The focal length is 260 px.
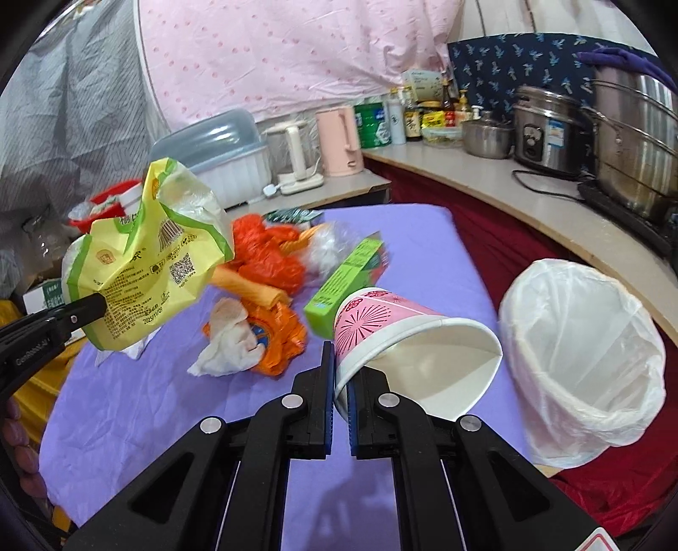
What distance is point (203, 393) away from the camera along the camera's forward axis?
0.238 meters

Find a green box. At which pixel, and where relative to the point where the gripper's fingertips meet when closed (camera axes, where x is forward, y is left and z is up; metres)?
(343, 280), offset (0.166, -0.002, 0.042)

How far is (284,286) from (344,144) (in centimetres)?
66.3

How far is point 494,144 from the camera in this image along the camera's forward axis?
636 mm

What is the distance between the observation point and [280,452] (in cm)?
5.5

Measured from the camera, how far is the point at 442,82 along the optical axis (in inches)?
32.68

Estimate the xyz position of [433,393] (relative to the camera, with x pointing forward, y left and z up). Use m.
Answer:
(0.130, -0.051, -0.059)

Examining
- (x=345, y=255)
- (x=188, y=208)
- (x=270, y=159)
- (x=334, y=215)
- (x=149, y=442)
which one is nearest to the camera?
(x=188, y=208)

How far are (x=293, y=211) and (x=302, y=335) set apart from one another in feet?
0.797

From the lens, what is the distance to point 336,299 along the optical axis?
0.272 meters

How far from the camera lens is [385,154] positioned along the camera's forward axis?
2.648 ft

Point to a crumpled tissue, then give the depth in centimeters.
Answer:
[237, 335], 24.7 centimeters

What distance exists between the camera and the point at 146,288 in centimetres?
14.7

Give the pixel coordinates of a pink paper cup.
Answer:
(407, 339)

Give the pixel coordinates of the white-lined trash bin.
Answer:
[589,360]

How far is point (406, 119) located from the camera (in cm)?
88.5

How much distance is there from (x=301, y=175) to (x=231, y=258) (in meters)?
0.671

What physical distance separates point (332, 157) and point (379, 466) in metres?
0.865

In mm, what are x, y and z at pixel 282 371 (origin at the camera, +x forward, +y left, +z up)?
(250, 59, -87)

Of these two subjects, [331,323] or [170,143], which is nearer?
[331,323]

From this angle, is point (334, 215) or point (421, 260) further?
point (334, 215)
